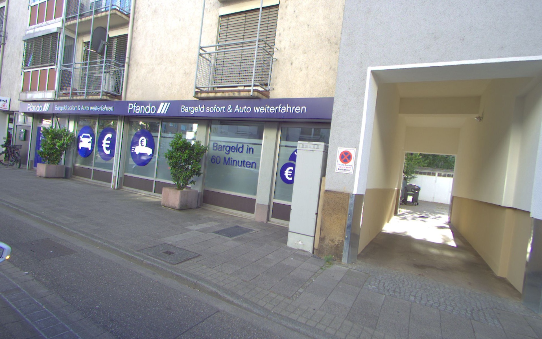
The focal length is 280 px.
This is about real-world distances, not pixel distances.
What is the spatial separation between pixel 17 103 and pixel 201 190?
1239 centimetres

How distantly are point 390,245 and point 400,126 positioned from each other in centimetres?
528

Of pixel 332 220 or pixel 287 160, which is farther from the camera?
pixel 287 160

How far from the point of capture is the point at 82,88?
11.0 m

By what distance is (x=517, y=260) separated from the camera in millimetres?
4559

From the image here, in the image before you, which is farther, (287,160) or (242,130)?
(242,130)

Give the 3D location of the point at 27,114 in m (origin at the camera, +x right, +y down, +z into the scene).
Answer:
(-10.96, -2.70, 12.47)

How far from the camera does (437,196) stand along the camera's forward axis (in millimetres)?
25913

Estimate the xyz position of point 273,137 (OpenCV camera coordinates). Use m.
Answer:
(0.04, -0.95, 6.86)

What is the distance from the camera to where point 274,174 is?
6.94 m

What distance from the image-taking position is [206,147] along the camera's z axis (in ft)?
25.2

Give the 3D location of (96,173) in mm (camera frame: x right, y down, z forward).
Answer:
(-6606, -150, 10456)

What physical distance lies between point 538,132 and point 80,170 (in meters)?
13.4

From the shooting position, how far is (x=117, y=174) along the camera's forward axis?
960 cm

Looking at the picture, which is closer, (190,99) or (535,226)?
(535,226)

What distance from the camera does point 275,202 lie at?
6.87m

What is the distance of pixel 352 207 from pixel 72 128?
11723mm

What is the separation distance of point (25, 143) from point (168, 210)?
11132 millimetres

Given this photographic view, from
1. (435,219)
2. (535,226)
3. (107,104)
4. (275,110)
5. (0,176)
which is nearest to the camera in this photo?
(535,226)

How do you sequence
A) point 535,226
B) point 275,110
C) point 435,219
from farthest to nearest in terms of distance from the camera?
point 435,219, point 275,110, point 535,226

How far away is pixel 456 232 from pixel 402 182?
14.2 ft

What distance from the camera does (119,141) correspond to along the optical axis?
9.63 m

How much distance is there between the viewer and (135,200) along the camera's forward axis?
809cm
